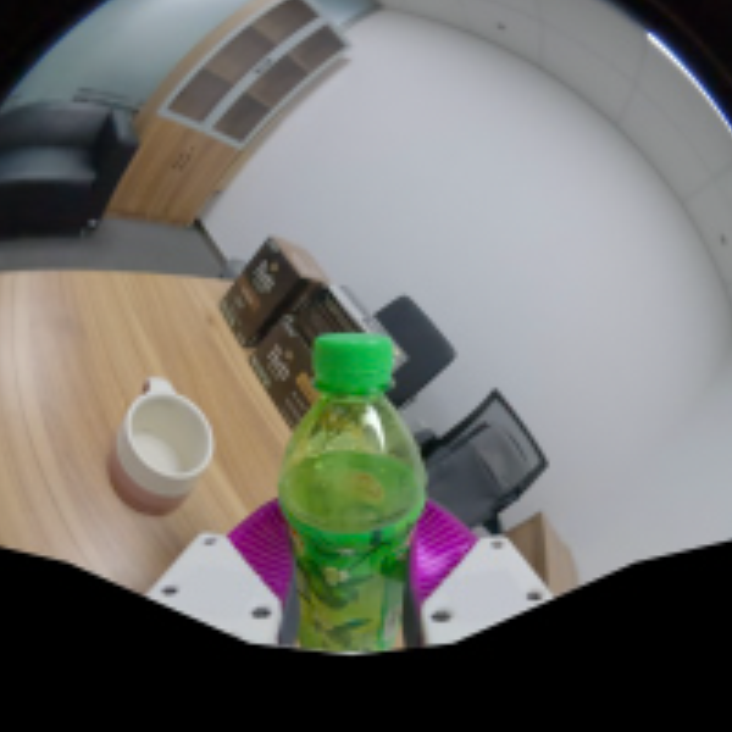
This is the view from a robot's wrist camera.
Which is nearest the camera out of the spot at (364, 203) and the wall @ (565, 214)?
the wall @ (565, 214)
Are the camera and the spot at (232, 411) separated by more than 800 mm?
no
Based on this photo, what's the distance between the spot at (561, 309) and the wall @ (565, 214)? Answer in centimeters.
49.0 cm
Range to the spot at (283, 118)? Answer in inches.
66.4 in
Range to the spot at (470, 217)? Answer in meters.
1.401 m
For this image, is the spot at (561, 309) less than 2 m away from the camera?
yes
